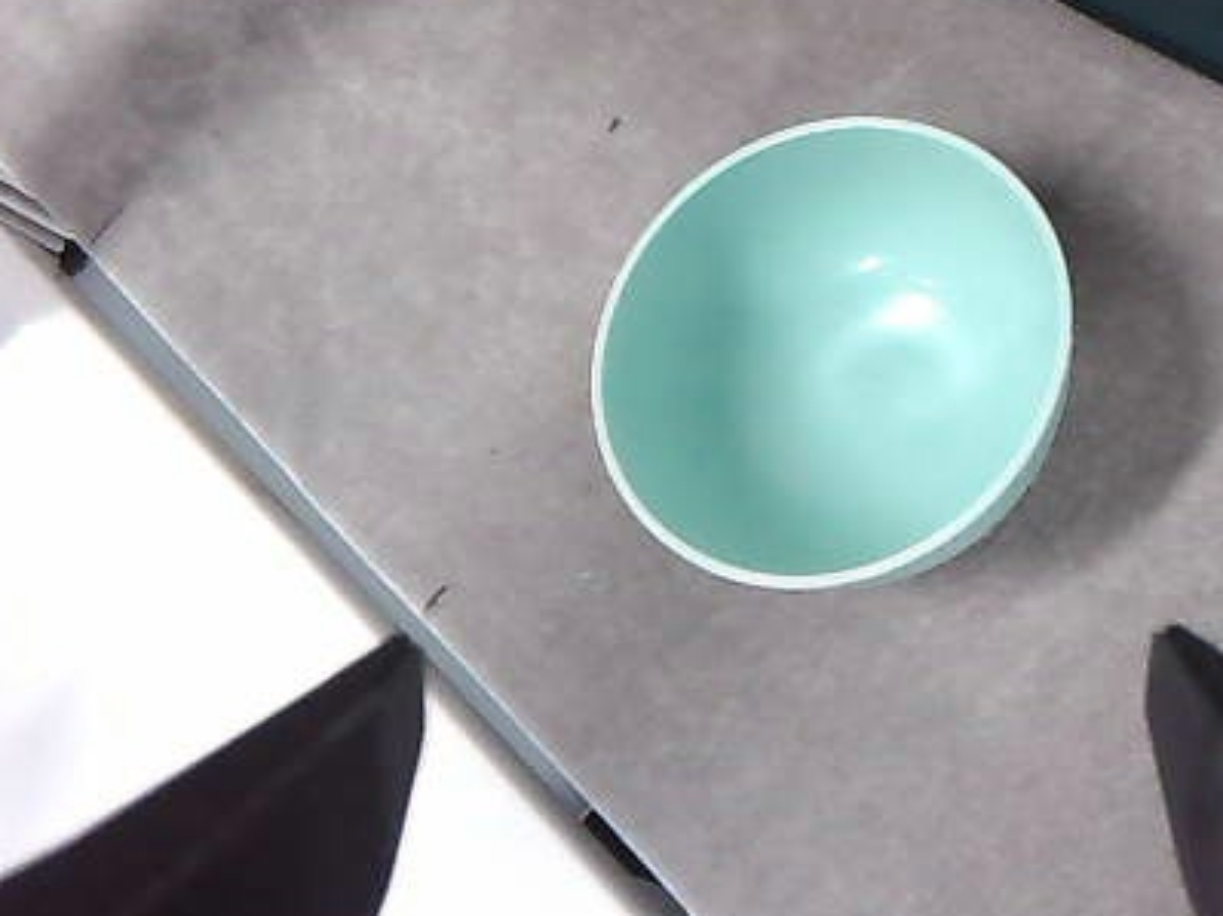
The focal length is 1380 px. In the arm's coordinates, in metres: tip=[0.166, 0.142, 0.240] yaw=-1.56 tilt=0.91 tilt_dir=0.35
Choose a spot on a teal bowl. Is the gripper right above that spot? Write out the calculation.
Teal bowl: pixel (838, 326)
Spot straight below the gripper: (1174, 904)
Gap right in the picture ≈ -0.068 m
Gap up in the picture ≈ 0.145 m
Picture right, in the arm's axes = (cos(yaw), sin(yaw)) = (cos(-1.56), sin(-1.56)) = (0.011, -1.000)
Picture up, in the arm's axes = (-sin(yaw), cos(yaw)) = (1.000, 0.011)
Move = gap right × picture right + gap up × picture up = -0.068 × (0.011, -1.000) + 0.145 × (1.000, 0.011) = (0.144, 0.070) m
Target = tip + move = (0.166, 0.142) + (0.144, 0.070) = (0.310, 0.212) m
Length of the move = √(0.144² + 0.070²) = 0.160 m
Lined up (within 0.02 m)? 0.160 ≥ 0.02, so no
